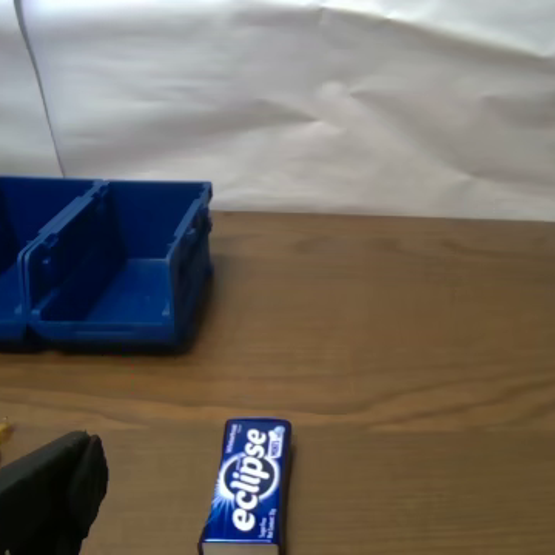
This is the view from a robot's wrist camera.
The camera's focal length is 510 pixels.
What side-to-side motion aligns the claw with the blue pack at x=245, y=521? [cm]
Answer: left 4.8 centimeters
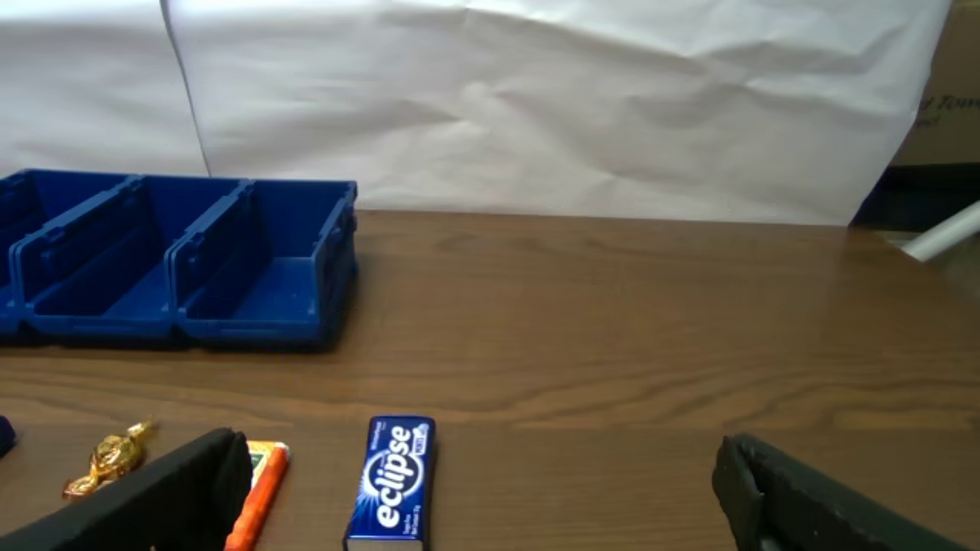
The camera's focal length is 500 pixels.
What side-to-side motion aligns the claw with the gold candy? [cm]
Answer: left 20.6 centimeters
